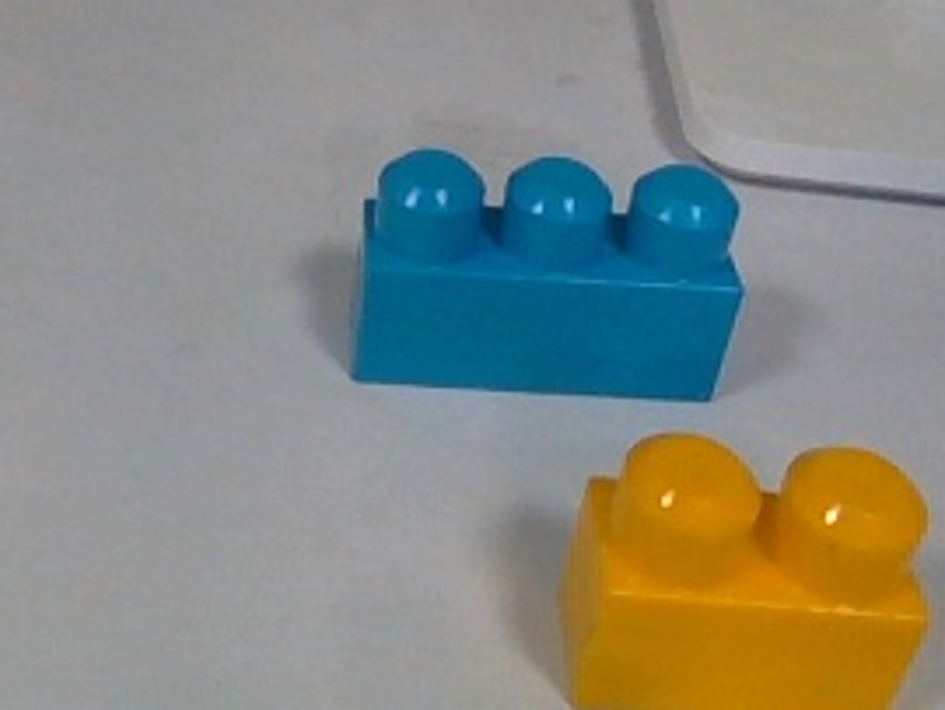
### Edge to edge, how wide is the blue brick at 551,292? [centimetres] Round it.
Around 6 centimetres across.

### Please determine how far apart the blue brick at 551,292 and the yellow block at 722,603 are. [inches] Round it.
About 4 inches, straight-line.

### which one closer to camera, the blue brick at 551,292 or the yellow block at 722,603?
Closer: the yellow block

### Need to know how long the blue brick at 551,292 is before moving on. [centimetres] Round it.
Estimated 10 centimetres.

